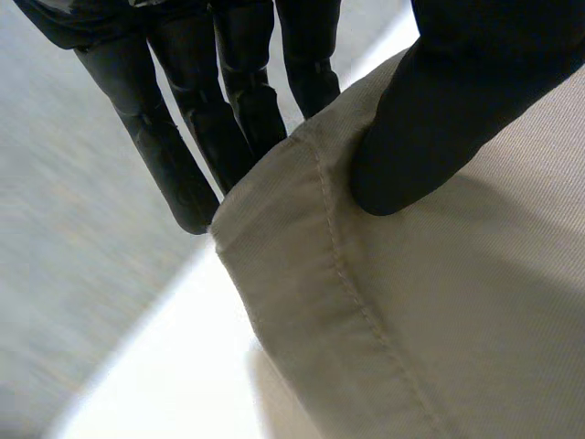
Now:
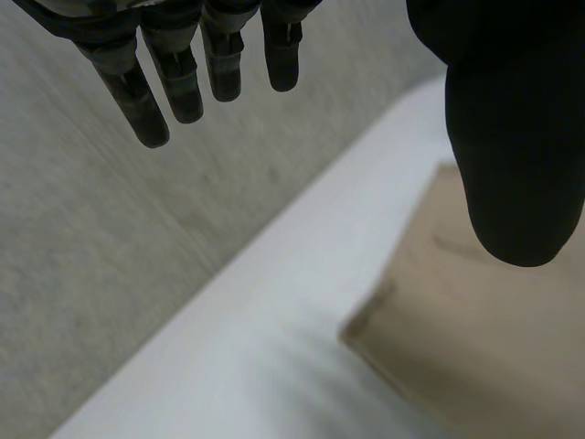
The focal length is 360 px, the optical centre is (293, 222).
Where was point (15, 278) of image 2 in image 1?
[83, 149]
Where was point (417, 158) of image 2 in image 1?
out of view
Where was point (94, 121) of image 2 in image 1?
out of view
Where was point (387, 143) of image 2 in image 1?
out of view
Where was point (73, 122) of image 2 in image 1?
out of view
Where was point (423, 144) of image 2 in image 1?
out of view
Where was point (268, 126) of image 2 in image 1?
out of view
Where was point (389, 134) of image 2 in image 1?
out of view
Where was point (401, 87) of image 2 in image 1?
out of view
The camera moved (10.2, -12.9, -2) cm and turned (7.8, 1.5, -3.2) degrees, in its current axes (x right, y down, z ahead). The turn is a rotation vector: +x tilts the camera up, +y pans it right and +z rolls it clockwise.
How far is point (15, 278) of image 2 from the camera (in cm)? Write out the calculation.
Match in image 1: (83, 149)
Lens distortion: small
Without the rotation = (83, 149) rotated by (-7.8, -1.5, 3.2) degrees = (78, 186)
Disparity in y = 186 - 278 = -92 px
Pixels from centre = 186 - 222 = -36 px
Depth = (focal length × move down - pixels from centre × move ahead) / disparity = (360 × (-12.9) - (-36) × (-2)) / (-92) = (-4644 - 72) / (-92) = -4716 / (-92) = 51.3 cm
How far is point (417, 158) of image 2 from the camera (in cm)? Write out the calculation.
Match in image 1: out of view, so can't triangulate
Depth ≈ 45.0 cm
